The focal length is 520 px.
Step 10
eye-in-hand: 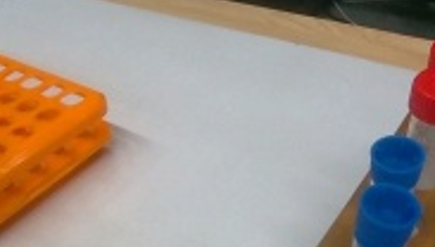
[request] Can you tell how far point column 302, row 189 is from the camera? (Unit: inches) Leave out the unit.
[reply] 13.0
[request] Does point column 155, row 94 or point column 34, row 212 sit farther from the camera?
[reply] point column 155, row 94
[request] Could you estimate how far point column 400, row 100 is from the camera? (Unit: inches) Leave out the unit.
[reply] 15.8
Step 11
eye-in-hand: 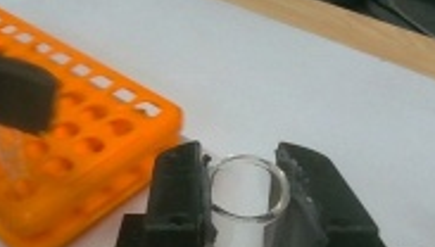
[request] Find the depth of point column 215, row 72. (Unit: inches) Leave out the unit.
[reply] 17.0
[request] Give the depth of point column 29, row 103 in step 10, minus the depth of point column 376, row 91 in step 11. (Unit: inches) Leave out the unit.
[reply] -2.2
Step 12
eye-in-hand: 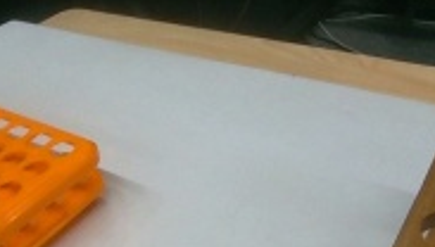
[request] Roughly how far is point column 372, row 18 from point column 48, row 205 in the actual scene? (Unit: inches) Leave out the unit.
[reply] 75.4
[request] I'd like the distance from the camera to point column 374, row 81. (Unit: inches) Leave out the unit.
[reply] 19.1
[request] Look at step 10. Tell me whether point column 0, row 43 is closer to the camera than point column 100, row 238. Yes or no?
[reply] No
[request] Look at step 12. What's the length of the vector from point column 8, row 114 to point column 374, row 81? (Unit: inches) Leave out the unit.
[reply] 12.5
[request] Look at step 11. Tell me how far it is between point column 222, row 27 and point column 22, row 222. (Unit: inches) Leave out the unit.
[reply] 11.6
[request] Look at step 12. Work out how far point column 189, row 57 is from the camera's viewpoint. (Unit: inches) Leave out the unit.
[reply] 20.4
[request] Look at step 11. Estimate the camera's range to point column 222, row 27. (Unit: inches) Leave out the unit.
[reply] 19.3
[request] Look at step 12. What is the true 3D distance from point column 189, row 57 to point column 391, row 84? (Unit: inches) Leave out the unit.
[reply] 7.5
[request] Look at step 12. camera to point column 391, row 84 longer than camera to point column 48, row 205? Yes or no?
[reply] Yes
